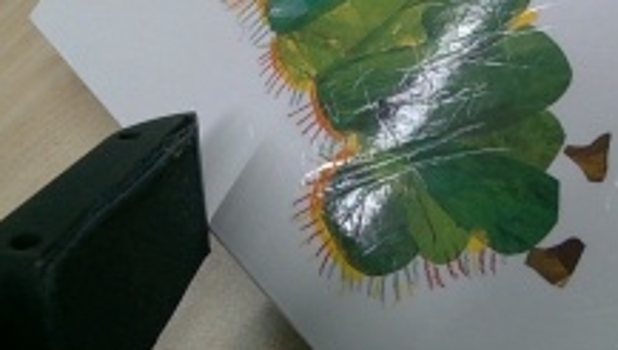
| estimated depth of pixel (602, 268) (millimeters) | 71 |
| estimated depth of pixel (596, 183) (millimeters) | 72 |
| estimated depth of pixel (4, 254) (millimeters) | 65 |
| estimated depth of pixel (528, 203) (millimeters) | 76 |
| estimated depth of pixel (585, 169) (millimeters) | 73 |
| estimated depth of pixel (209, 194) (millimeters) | 101 |
